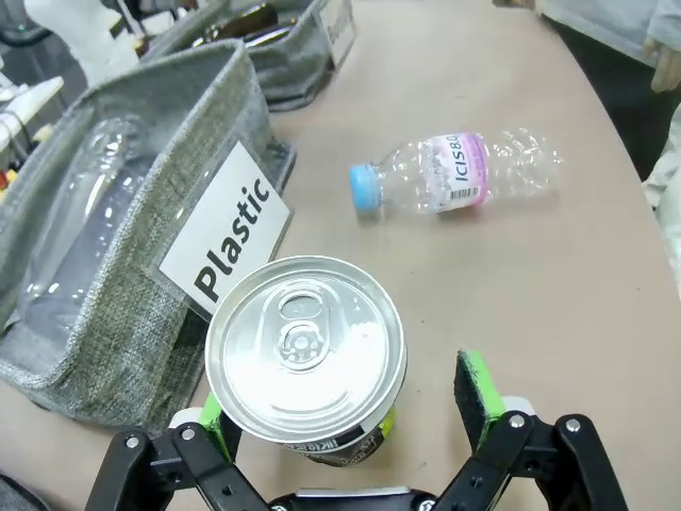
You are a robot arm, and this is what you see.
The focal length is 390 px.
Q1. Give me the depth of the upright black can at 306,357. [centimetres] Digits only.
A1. 9.9

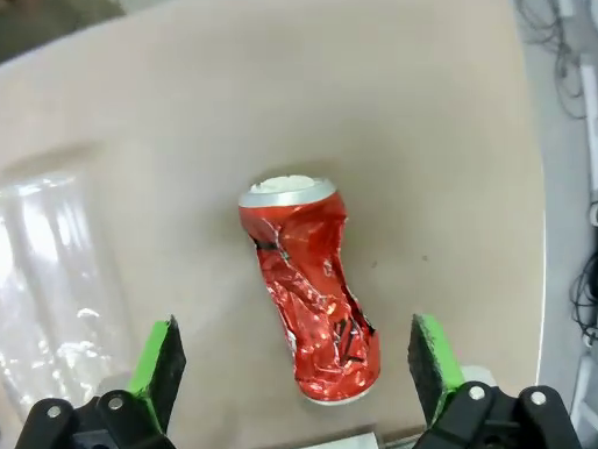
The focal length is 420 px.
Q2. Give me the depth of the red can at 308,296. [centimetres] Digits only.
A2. 21.6

